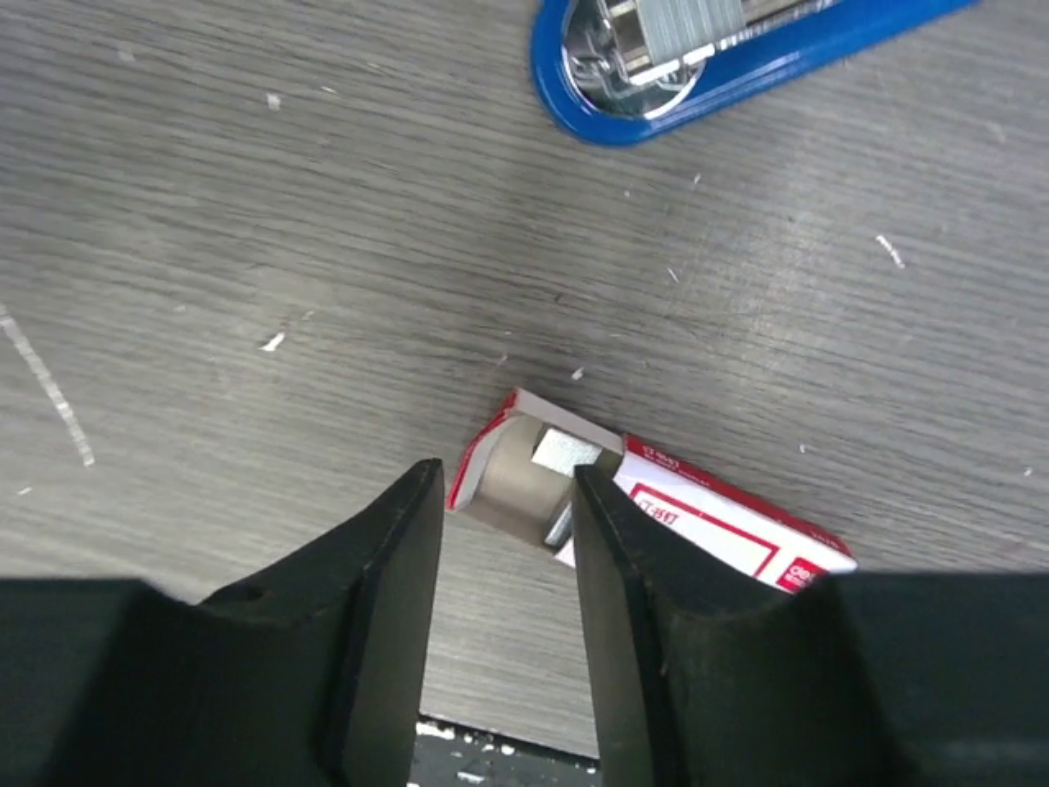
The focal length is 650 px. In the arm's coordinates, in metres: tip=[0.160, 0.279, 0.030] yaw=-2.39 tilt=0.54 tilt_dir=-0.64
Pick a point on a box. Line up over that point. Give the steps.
Box: pixel (512, 484)
Going straight down, the gripper lands at: (516, 440)
Offset right in the picture ≈ -0.001 m
Offset up in the picture ≈ -0.014 m
Picture right, in the arm's axes = (cos(yaw), sin(yaw)) = (cos(-2.39), sin(-2.39)) = (-0.731, -0.683)
Picture up, in the arm's axes = (-sin(yaw), cos(yaw)) = (0.683, -0.731)
Move = offset right * picture right + offset up * picture up = -0.001 * (-0.731, -0.683) + (-0.014) * (0.683, -0.731) = (-0.009, 0.011) m
Target = tip + move = (0.160, 0.279) + (-0.009, 0.011) = (0.151, 0.290) m
Length of the move = sqrt((-0.009)^2 + 0.011^2) = 0.014 m
Lined up to begin with (within 0.02 m)? 0.014 < 0.02, so yes
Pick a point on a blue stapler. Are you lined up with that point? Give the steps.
Blue stapler: pixel (625, 69)
Going straight down, the gripper lands at: (516, 440)
Offset right in the picture ≈ 0.023 m
Offset up in the picture ≈ 0.083 m
Picture right, in the arm's axes = (cos(yaw), sin(yaw)) = (cos(-2.39), sin(-2.39)) = (-0.731, -0.683)
Picture up, in the arm's axes = (-sin(yaw), cos(yaw)) = (0.683, -0.731)
Move = offset right * picture right + offset up * picture up = 0.023 * (-0.731, -0.683) + 0.083 * (0.683, -0.731) = (0.040, -0.076) m
Target = tip + move = (0.160, 0.279) + (0.040, -0.076) = (0.200, 0.203) m
Length of the move = sqrt(0.040^2 + (-0.076)^2) = 0.086 m
Lined up (within 0.02 m)? 0.086 >= 0.02, so no
